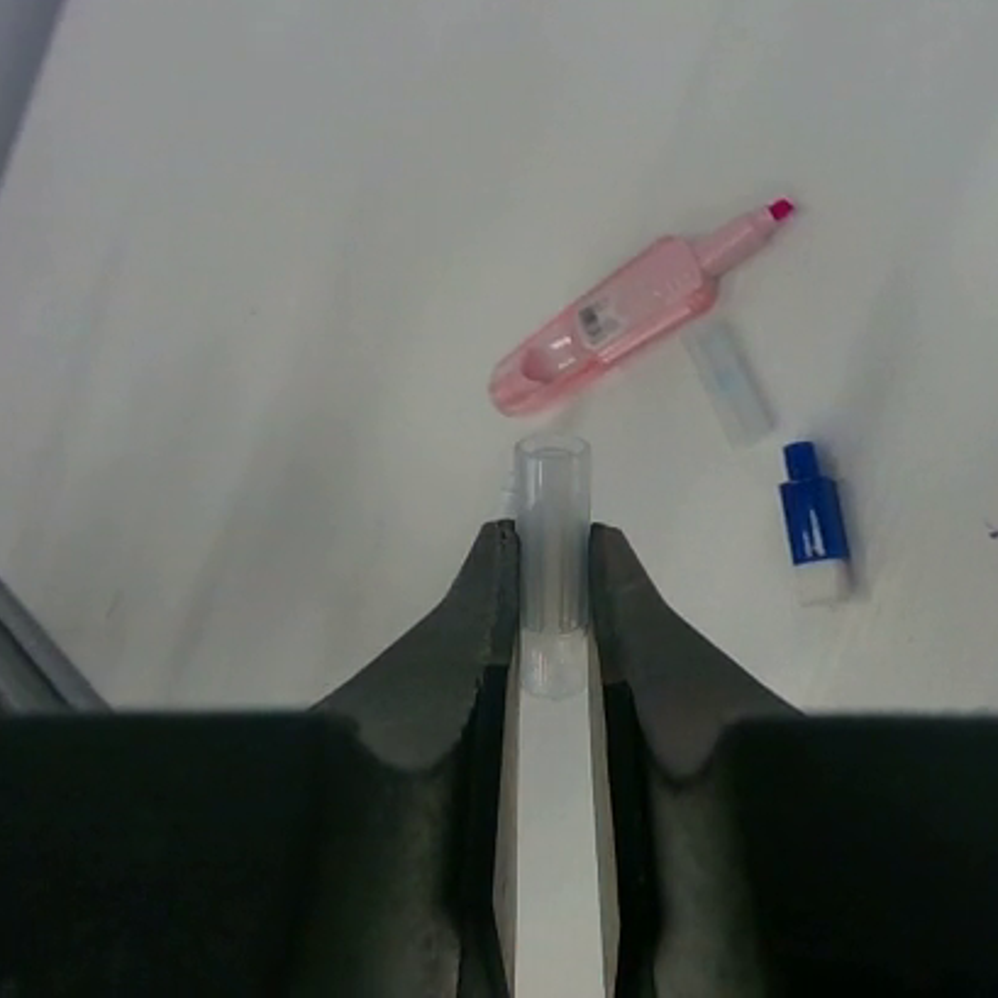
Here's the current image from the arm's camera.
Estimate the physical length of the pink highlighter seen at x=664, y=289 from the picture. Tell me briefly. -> Approximately 116 millimeters.
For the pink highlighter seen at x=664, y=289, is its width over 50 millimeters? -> No
